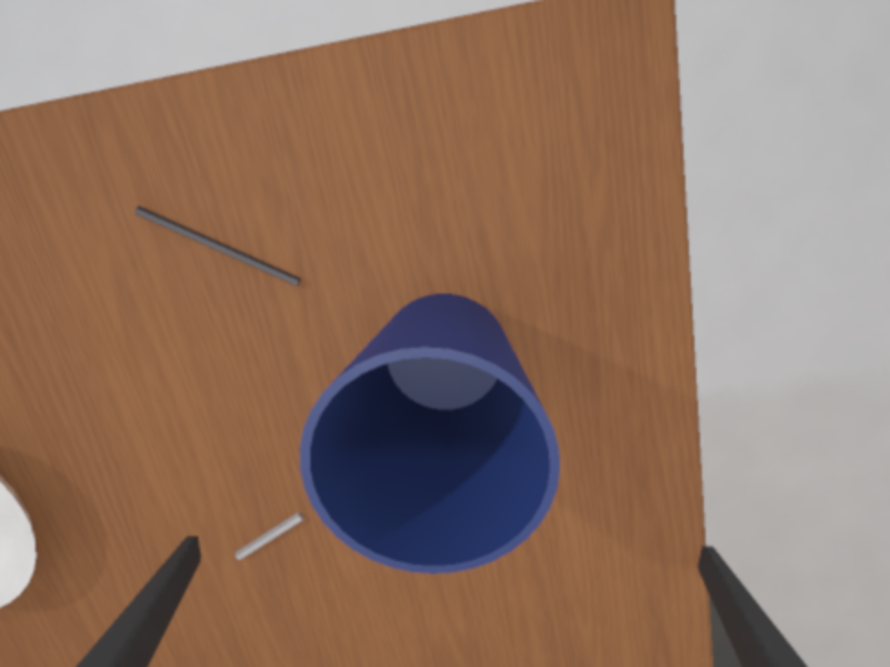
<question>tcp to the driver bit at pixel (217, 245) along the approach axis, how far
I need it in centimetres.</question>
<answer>approximately 14.8cm</answer>
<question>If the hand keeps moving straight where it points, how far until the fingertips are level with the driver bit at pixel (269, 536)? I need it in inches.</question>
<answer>approximately 5.7in</answer>
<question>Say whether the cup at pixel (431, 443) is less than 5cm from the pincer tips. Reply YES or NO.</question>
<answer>NO</answer>
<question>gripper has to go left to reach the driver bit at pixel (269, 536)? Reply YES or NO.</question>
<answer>YES</answer>
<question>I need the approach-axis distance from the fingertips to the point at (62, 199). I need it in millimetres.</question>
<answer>approximately 154mm</answer>
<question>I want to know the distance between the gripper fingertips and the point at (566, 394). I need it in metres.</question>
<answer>approximately 0.158m</answer>
